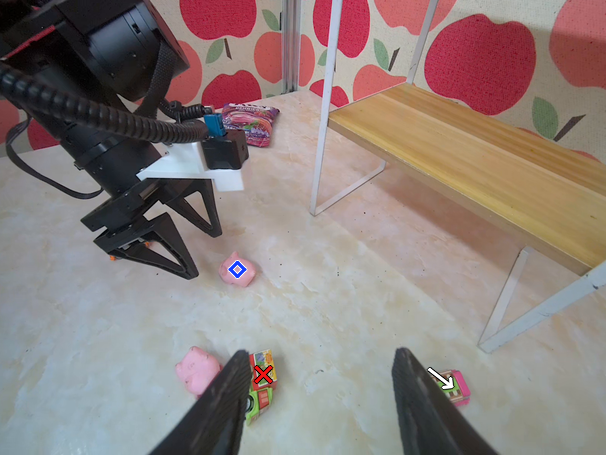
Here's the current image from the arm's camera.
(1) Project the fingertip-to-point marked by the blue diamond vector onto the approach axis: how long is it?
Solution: Approximately 199 mm.
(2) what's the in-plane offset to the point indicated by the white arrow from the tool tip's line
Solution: Right: 127 mm, then down: 158 mm.
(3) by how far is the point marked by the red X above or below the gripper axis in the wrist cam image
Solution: Down: 145 mm.
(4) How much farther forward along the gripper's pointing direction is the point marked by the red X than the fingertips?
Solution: Approximately 90 mm.
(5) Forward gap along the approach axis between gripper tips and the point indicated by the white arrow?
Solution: Approximately 86 mm.
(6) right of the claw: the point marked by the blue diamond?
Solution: No.
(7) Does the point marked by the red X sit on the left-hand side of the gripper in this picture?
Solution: Yes.
